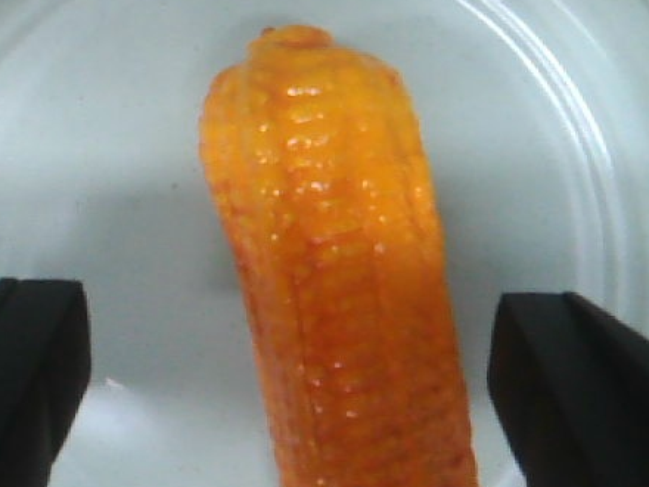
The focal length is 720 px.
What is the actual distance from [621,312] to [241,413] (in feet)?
0.292

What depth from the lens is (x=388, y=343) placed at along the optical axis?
12.5cm

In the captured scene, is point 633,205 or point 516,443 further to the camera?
point 633,205

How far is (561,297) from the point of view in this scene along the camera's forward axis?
0.359 ft

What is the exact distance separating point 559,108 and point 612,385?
0.299 feet

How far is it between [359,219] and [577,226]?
70 millimetres

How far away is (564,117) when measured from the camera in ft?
0.545

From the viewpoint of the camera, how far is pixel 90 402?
16.0 cm

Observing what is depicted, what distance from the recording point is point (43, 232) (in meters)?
0.155

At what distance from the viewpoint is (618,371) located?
91 mm

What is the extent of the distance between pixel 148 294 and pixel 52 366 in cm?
6.8

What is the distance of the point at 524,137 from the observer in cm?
16.8

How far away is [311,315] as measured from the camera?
124 mm

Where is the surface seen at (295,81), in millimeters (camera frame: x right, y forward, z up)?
(-5, 123, 28)

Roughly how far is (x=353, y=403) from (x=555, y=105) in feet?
0.281

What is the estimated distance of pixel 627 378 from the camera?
3.52 inches

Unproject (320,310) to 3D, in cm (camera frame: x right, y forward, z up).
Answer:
(-0.1, 12.4, -1.1)

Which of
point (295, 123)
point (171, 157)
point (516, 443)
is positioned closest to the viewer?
point (516, 443)

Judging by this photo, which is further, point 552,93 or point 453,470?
point 552,93

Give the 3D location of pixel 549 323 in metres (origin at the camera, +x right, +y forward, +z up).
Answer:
(0.031, 0.103, -0.011)

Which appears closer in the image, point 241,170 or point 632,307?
point 241,170

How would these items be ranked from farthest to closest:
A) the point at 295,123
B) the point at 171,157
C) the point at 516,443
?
the point at 171,157 → the point at 295,123 → the point at 516,443
